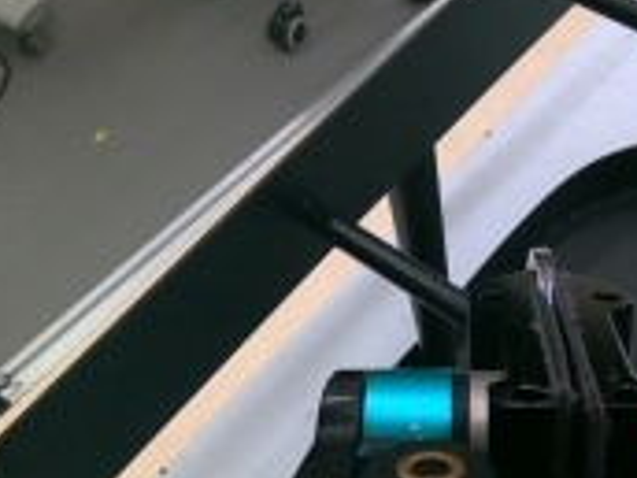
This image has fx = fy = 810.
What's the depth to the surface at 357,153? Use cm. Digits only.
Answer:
13.8
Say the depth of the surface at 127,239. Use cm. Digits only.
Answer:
125.8
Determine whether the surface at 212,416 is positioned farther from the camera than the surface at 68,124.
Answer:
no
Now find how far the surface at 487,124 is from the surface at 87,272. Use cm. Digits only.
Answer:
97.1
